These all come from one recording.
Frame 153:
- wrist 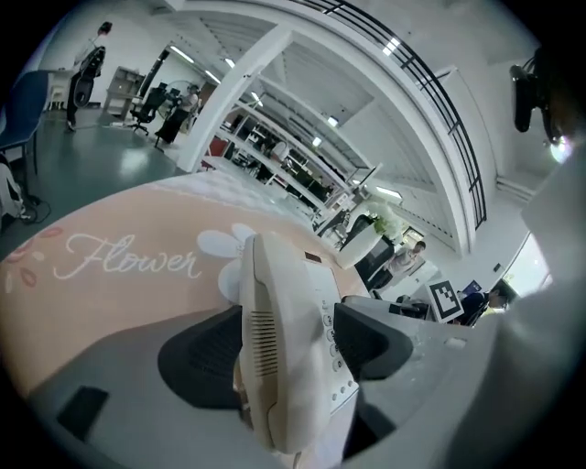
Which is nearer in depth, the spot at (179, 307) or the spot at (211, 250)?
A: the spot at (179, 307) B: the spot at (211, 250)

A: the spot at (179, 307)

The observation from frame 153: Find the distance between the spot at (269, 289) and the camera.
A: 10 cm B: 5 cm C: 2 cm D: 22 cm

A: 10 cm

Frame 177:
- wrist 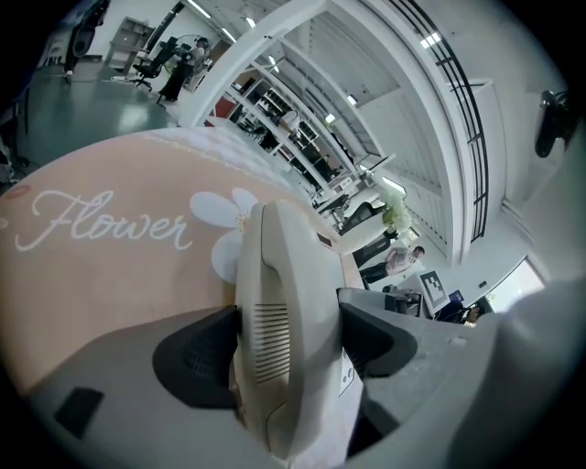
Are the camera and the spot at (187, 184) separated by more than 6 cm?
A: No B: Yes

B: Yes

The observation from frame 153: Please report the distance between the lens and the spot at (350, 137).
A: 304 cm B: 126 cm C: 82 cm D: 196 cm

A: 304 cm

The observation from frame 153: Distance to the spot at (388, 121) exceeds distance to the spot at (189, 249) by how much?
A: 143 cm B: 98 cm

A: 143 cm

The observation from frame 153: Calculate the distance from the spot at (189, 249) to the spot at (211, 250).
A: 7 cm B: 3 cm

B: 3 cm

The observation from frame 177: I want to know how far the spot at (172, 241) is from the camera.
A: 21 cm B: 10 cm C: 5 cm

B: 10 cm

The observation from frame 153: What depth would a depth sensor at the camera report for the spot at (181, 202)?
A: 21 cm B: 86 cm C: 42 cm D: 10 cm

A: 21 cm

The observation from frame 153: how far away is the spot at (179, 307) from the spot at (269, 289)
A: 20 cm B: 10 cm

B: 10 cm

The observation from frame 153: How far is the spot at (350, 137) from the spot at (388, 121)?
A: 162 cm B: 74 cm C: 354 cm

A: 162 cm

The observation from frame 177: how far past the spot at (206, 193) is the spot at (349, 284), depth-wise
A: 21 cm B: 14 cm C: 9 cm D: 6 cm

A: 21 cm

